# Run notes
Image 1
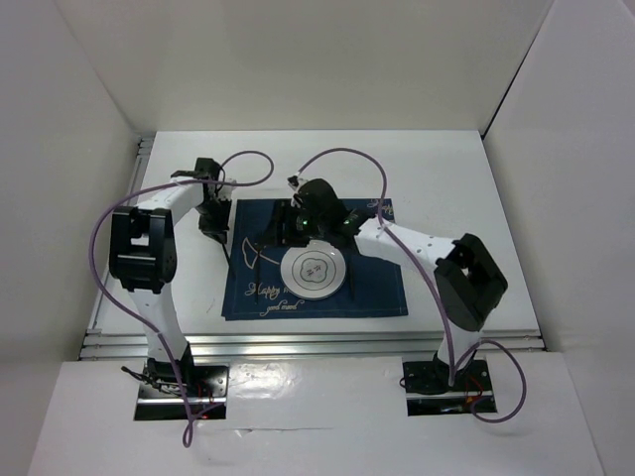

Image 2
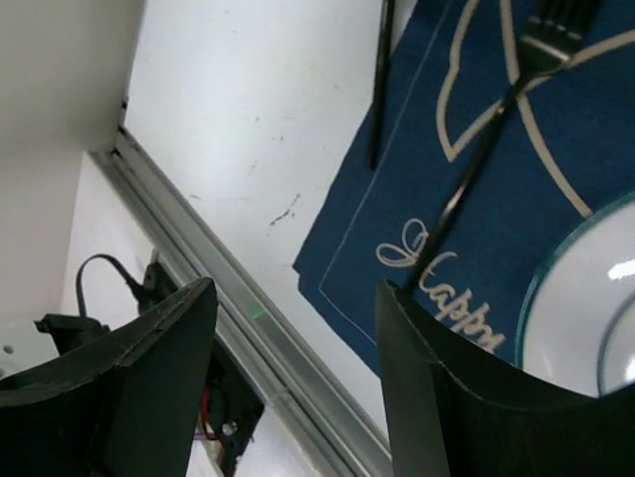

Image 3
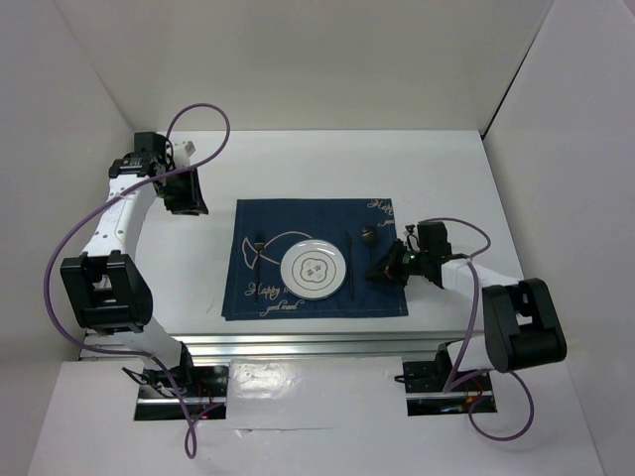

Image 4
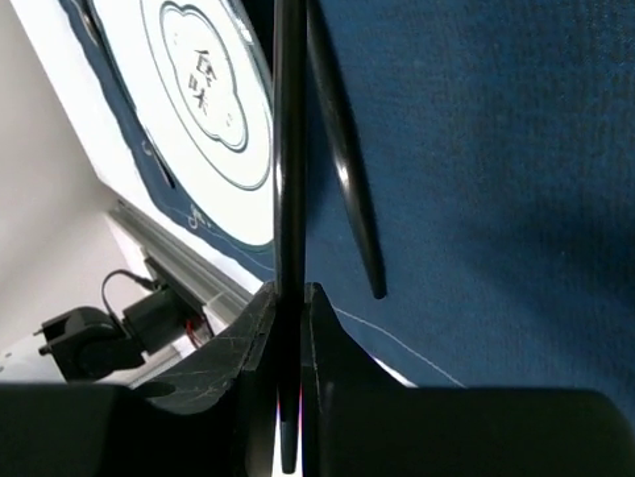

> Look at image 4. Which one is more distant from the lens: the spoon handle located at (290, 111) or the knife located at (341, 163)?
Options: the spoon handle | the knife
the knife
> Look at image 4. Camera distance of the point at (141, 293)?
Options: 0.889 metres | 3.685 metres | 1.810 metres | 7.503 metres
0.889 metres
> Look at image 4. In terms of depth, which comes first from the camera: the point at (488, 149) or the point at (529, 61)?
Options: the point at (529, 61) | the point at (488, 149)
the point at (529, 61)
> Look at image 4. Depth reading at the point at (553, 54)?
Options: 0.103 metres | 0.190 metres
0.103 metres
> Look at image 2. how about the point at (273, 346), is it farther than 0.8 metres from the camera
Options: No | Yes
No
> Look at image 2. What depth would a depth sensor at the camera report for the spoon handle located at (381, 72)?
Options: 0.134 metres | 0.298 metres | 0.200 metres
0.298 metres
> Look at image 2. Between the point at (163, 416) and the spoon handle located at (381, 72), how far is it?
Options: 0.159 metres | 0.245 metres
0.245 metres
